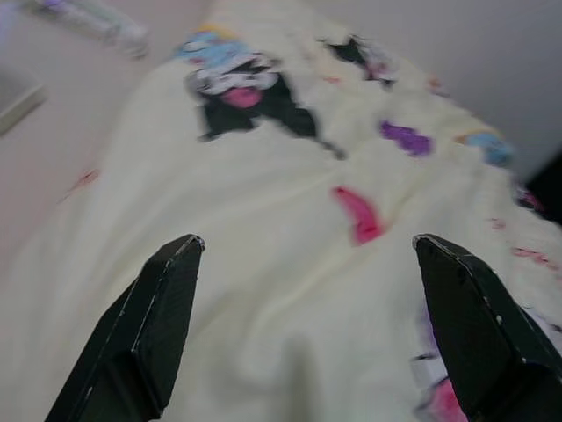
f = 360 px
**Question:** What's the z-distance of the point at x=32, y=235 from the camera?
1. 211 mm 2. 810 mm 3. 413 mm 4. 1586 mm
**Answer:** 1. 211 mm

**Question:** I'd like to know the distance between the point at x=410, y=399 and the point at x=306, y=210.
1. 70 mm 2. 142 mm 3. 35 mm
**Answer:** 2. 142 mm

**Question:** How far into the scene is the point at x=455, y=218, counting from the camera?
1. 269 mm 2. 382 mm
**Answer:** 2. 382 mm

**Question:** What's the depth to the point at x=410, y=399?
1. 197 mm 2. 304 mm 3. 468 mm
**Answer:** 1. 197 mm

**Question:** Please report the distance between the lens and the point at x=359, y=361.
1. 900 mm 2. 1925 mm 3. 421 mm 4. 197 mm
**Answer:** 4. 197 mm

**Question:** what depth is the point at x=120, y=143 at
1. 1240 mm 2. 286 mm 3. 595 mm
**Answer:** 2. 286 mm

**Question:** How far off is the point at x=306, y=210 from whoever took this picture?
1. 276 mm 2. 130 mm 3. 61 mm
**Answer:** 1. 276 mm

